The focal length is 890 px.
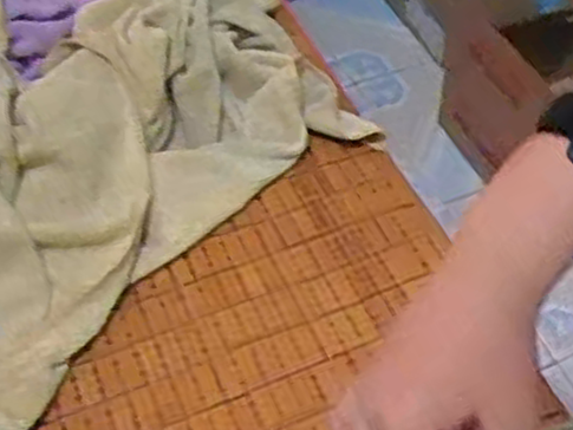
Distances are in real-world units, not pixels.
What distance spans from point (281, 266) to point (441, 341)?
274 mm

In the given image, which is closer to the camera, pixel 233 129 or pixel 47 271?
pixel 47 271

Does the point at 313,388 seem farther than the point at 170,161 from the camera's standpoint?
No

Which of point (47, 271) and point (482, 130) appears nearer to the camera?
point (47, 271)

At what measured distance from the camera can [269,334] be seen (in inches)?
24.02

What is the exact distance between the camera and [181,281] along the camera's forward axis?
2.088 ft

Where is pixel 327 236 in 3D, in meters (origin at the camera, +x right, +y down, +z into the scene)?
(0.031, 0.016, 0.663)

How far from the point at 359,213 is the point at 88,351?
0.22m

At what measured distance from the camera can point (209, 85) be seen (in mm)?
705

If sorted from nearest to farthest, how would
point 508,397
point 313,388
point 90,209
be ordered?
point 508,397 < point 313,388 < point 90,209

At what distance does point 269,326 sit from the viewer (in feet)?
2.02

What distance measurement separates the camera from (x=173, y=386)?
1.926 ft

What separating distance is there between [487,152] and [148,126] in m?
0.88

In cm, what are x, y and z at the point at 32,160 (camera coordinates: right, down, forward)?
(-17.9, -3.9, 64.2)

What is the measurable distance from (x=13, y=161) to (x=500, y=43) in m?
0.93

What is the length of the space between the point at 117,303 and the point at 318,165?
0.19 metres

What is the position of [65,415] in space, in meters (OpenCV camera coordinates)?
(-0.135, 0.123, 0.568)

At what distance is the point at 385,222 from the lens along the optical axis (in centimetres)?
66.8

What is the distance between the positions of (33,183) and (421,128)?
3.073 feet

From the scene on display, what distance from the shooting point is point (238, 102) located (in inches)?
27.59

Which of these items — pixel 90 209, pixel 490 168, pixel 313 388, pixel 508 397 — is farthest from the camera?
pixel 490 168

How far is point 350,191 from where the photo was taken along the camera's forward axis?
688mm

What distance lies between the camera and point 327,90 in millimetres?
736
